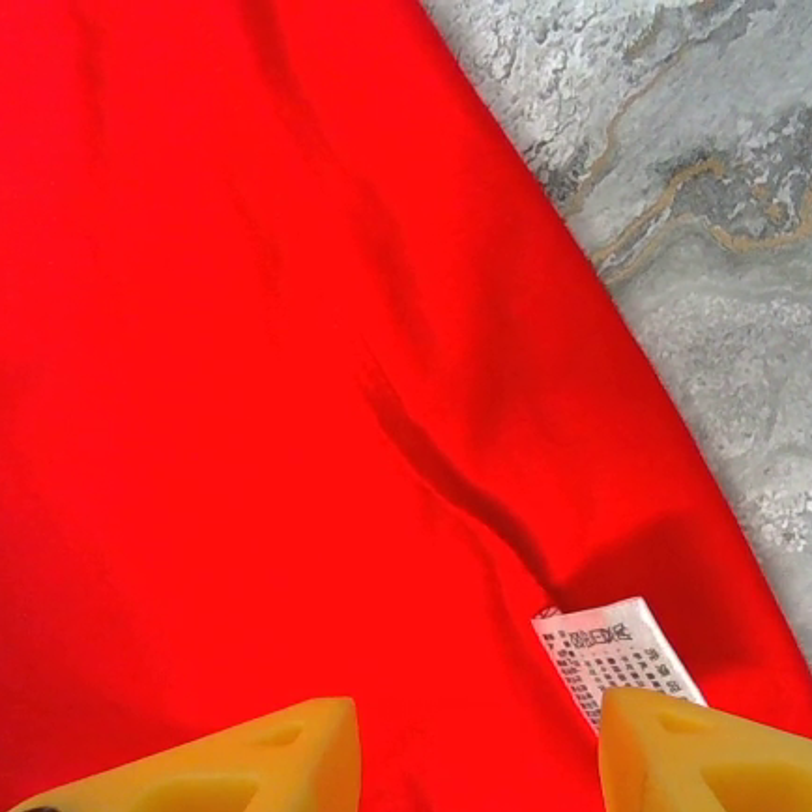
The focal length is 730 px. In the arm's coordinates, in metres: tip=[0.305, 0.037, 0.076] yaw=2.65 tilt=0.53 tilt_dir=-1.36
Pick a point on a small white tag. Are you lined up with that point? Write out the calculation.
Small white tag: at (607, 646)
Where the gripper would land: (572, 620)
Offset right in the image ≈ 0.007 m
Offset up in the image ≈ -0.003 m
Image right, in the arm's axes = (cos(yaw), sin(yaw)) = (cos(2.65), sin(2.65)) = (-0.882, 0.472)
Image up, in the arm's axes = (-sin(yaw), cos(yaw)) = (-0.472, -0.882)
Move = offset right × image right + offset up × image up = 0.007 × (-0.882, 0.472) + (-0.003) × (-0.472, -0.882) = (-0.005, 0.006) m
Goal = tip + move = (0.305, 0.037) + (-0.005, 0.006) = (0.300, 0.043) m
Distance to move = √((-0.005)² + 0.006²) = 0.008 m
Lined up (within 0.02 m)? 0.008 < 0.02, so yes
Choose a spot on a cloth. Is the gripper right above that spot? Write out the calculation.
Cloth: at (266, 401)
Where the gripper would land: (572, 620)
Offset right in the image ≈ -0.074 m
Offset up in the image ≈ 0.044 m
Image right, in the arm's axes = (cos(yaw), sin(yaw)) = (cos(2.65), sin(2.65)) = (-0.882, 0.472)
Image up, in the arm's axes = (-sin(yaw), cos(yaw)) = (-0.472, -0.882)
Move = offset right × image right + offset up × image up = -0.074 × (-0.882, 0.472) + 0.044 × (-0.472, -0.882) = (0.044, -0.074) m
Goal = tip + move = (0.305, 0.037) + (0.044, -0.074) = (0.349, -0.037) m
Distance to move = √(0.044² + (-0.074)²) = 0.086 m
Lined up (within 0.02 m)? 0.086 ≥ 0.02, so no
